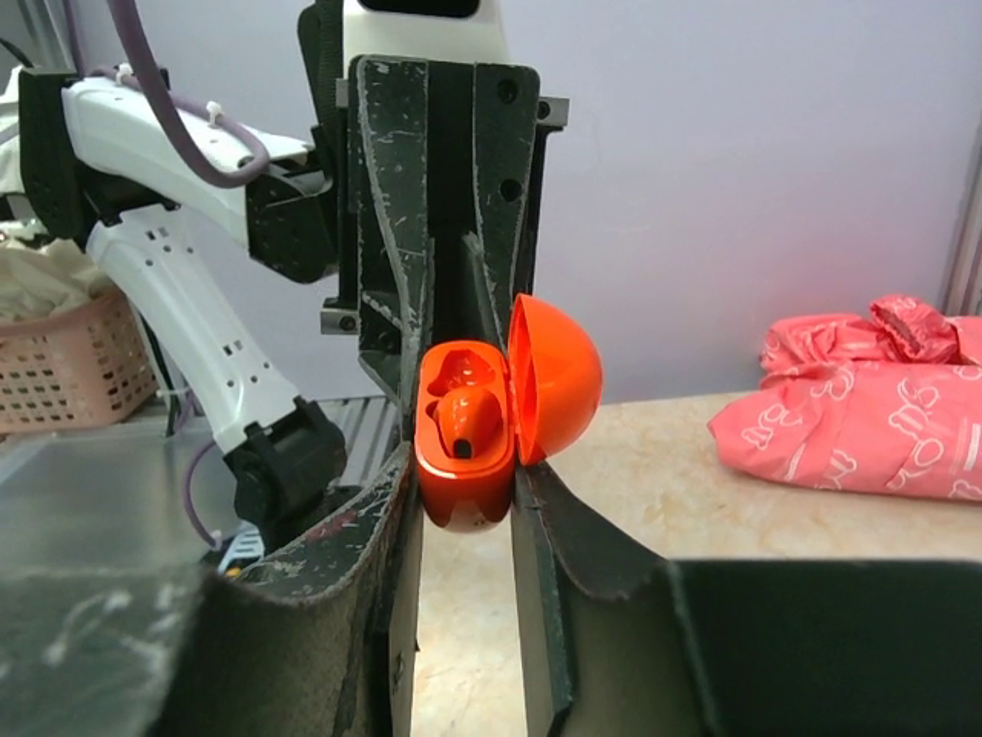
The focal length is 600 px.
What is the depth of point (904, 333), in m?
0.62
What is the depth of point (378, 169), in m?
0.18
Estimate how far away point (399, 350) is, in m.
0.20
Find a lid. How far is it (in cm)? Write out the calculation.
Pixel: (554, 360)
Endpoints: (512, 381), (602, 372)
Span in pixels = √((602 − 512)² + (381 − 372)²) = 90 px
True span ≈ 1.9 cm
Distance = focal length × true span / span in pixels = 600 × 1.9 / 90 = 12.7 cm
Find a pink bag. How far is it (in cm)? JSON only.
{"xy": [867, 406], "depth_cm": 54.6}
